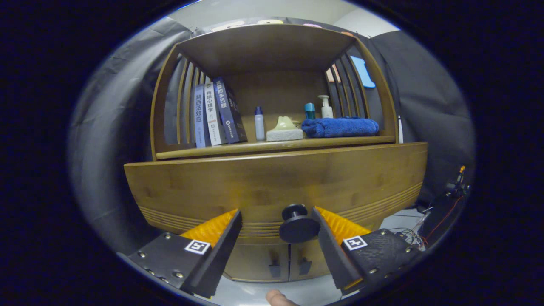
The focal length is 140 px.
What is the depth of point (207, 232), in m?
0.091
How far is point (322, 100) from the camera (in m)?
0.482
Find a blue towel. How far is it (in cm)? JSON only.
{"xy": [346, 126], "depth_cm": 27.6}
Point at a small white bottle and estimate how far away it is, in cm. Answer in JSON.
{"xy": [325, 109], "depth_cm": 47.7}
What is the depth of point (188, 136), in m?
0.355
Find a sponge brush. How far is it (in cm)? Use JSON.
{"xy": [276, 135], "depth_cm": 25.4}
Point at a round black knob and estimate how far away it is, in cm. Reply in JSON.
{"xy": [299, 228], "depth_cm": 11.9}
